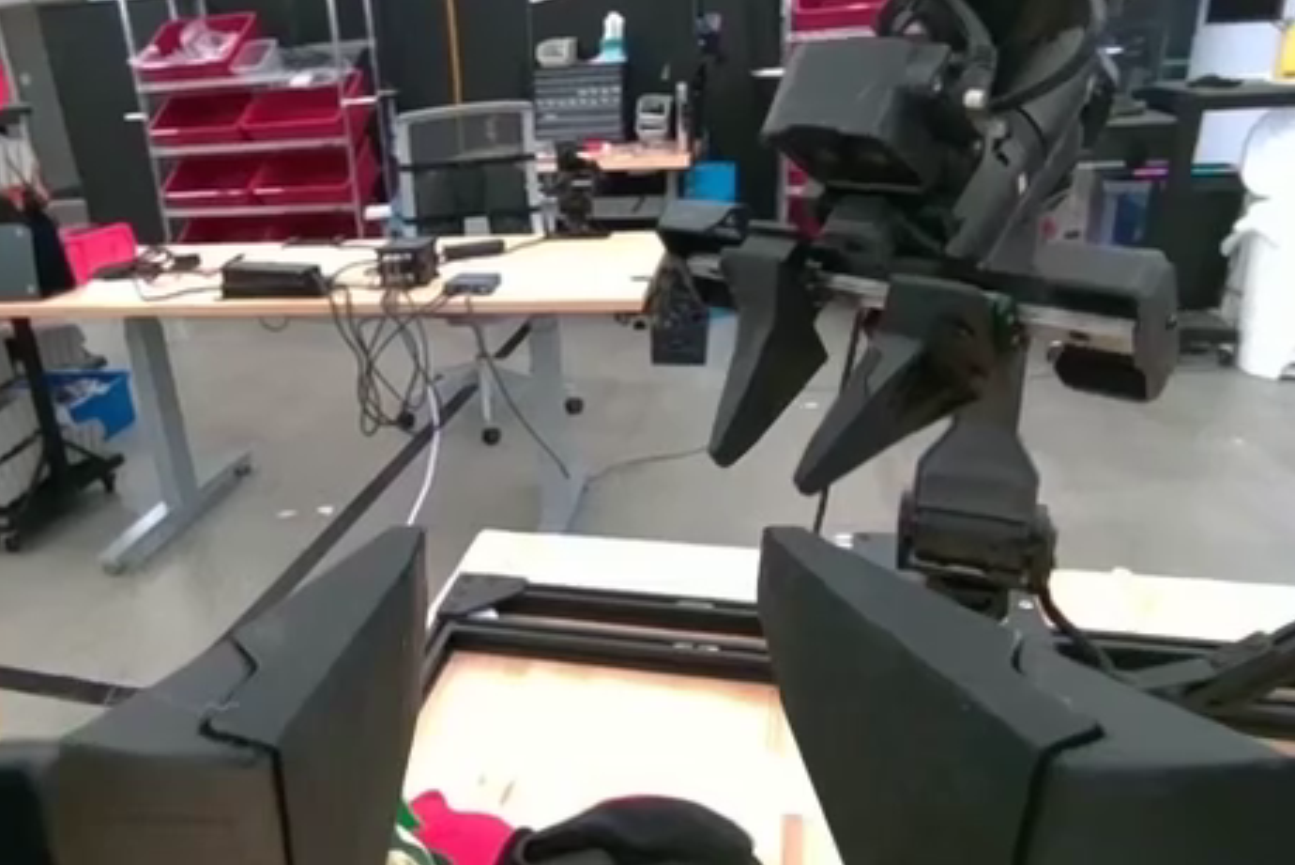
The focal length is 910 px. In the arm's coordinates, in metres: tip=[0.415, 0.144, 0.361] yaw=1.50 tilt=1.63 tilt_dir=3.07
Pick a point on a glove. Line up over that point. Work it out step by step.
Glove: at (651, 857)
Where the gripper would land: below the image
Offset right in the image ~ 0.033 m
Offset up in the image ~ 0.272 m
Image right, in the arm's axes = (cos(yaw), sin(yaw)) = (cos(1.50), sin(1.50)) = (0.071, 0.997)
Image up, in the arm's axes = (-sin(yaw), cos(yaw)) = (-0.997, 0.071)
Move = offset right * image right + offset up * image up = 0.033 * (0.071, 0.997) + 0.272 * (-0.997, 0.071) = (-0.269, 0.052) m
Goal = tip + move = (0.415, 0.144) + (-0.269, 0.052) = (0.146, 0.196) m
Distance to move = sqrt((-0.269)**2 + 0.052**2) = 0.274 m
Lined up to begin with (within 0.02 m)? 0.274 >= 0.02, so no
